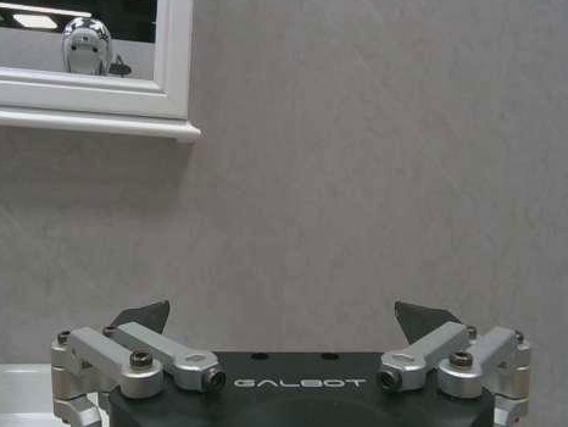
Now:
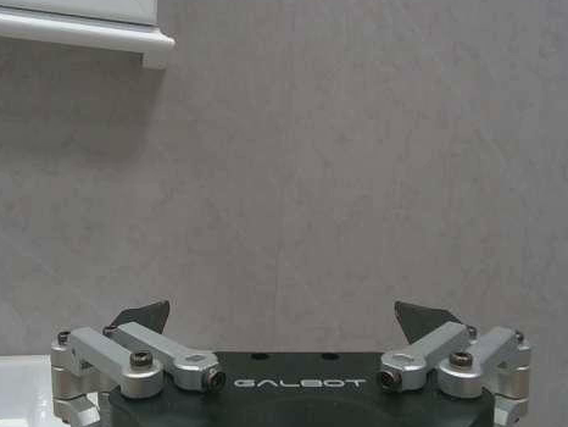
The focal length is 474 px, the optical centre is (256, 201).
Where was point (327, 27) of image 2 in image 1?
[320, 105]
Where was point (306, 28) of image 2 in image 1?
[303, 107]
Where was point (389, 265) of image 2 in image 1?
[375, 293]
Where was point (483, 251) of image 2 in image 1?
[456, 282]
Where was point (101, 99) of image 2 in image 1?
[145, 167]
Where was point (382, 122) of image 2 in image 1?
[366, 178]
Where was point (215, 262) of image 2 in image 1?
[232, 292]
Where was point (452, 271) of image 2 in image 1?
[430, 298]
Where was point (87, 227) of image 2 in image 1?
[134, 265]
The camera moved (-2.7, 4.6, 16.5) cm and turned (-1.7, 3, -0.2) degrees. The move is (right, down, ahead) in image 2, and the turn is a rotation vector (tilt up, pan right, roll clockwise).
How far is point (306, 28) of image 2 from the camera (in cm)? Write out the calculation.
Match in image 1: (303, 107)
Lens distortion: small
Corrected for the turn = (303, 107) rotated by (1.7, -3, 0.2) degrees = (279, 93)
Shift in y = 93 - 28 = 65 px
Pixels from centre = 93 - 201 = -108 px
Depth = (focal length * move down - pixels from centre * move ahead) / shift = (474 * 4.6 - (-108) * 16.5) / 65 = (2180.4 - (-1782)) / 65 = 3962.4 / 65 = 61.0 cm
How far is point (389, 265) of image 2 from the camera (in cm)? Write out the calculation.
Match in image 1: (375, 293)
Lens distortion: small
Corrected for the turn = (375, 293) rotated by (1.7, -3, 0.2) degrees = (348, 278)
Shift in x = 348 - 389 = -41 px
Pixels from centre = 348 - 256 = 92 px
Depth = (focal length * move right - pixels from centre * move ahead) / shift = (474 * (-2.7) - 92 * 16.5) / (-41) = (-1279.8 - 1518) / (-41) = -2797.8 / (-41) = 68.2 cm
